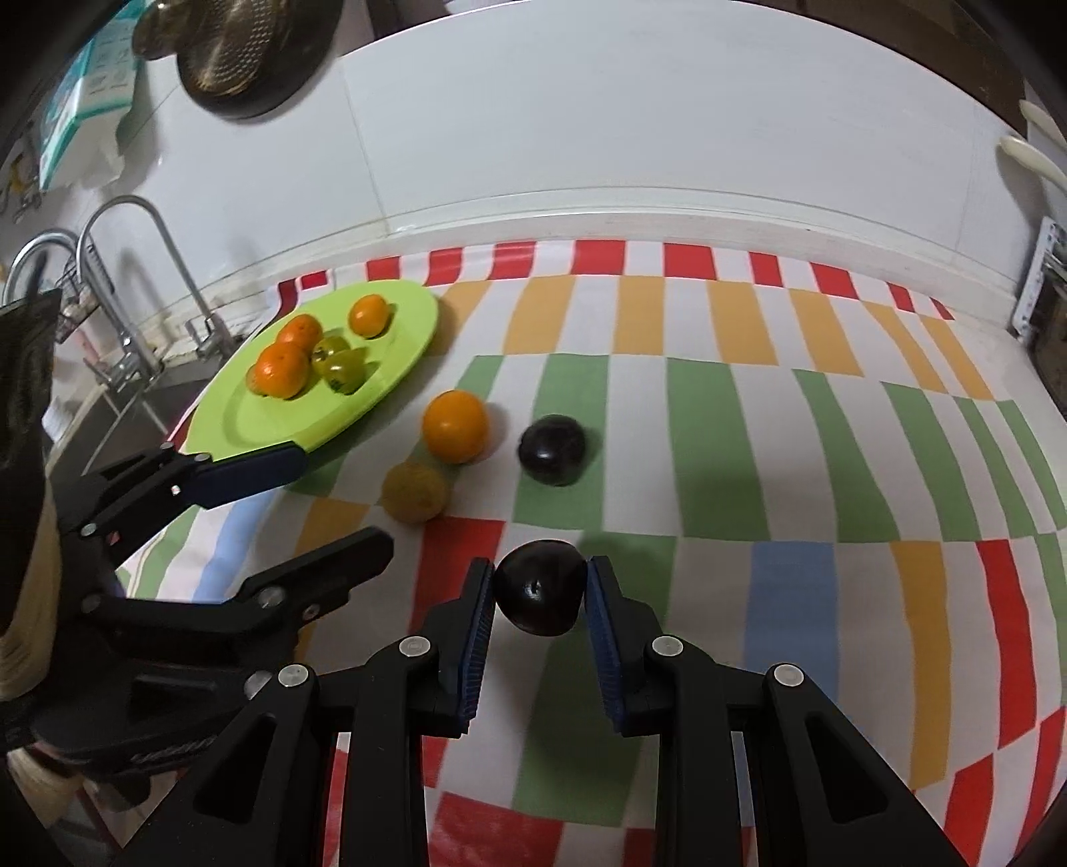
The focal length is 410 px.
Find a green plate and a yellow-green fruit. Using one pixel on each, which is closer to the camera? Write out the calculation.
Green plate: pixel (235, 419), depth ≈ 24.8 cm
Yellow-green fruit: pixel (413, 489), depth ≈ 16.2 cm
Comparison: 16.2 < 24.8
Closer: yellow-green fruit
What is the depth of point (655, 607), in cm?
13.6
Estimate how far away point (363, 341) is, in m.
0.277
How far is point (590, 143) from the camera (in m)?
0.255
